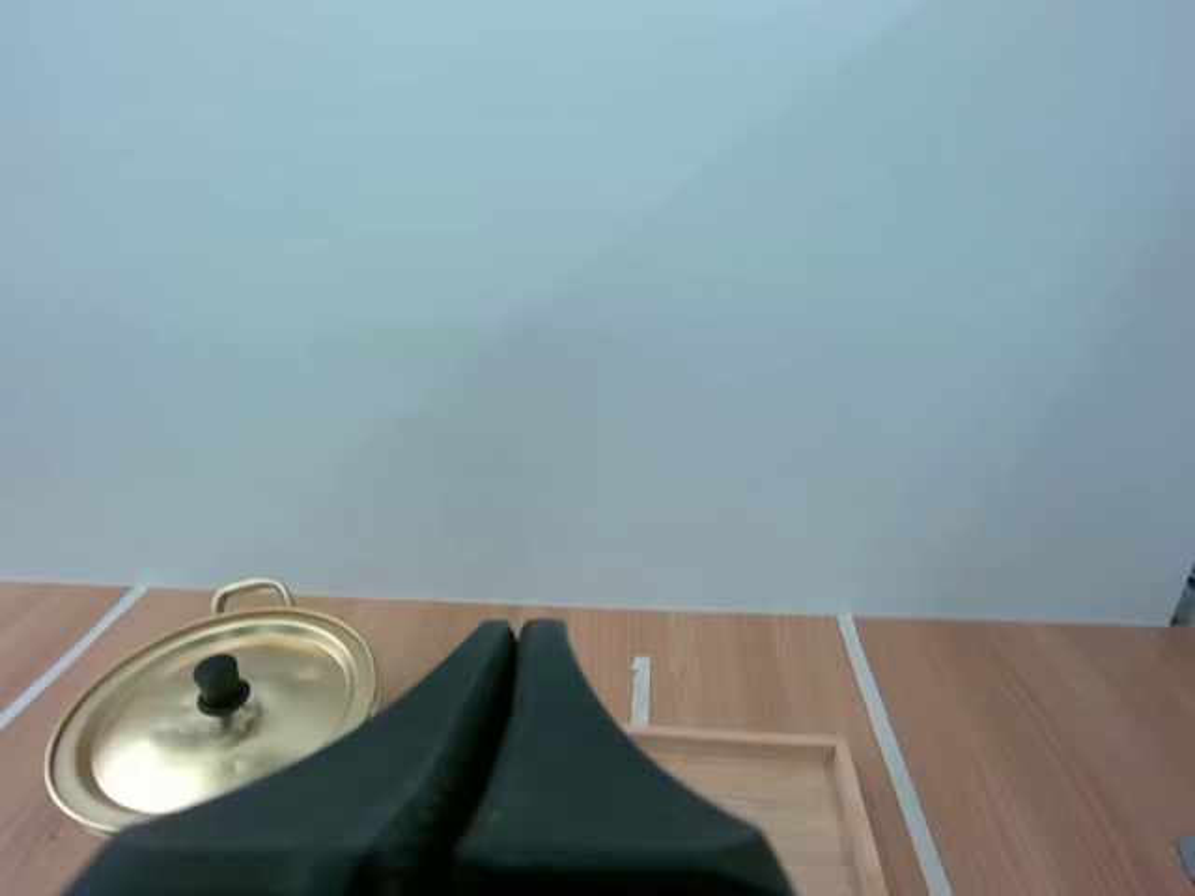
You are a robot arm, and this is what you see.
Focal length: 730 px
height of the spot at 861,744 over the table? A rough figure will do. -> approx. 0.00 metres
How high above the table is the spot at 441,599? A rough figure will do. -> approx. 0.00 metres
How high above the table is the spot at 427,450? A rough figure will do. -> approx. 0.14 metres
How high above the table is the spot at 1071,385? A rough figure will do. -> approx. 0.20 metres
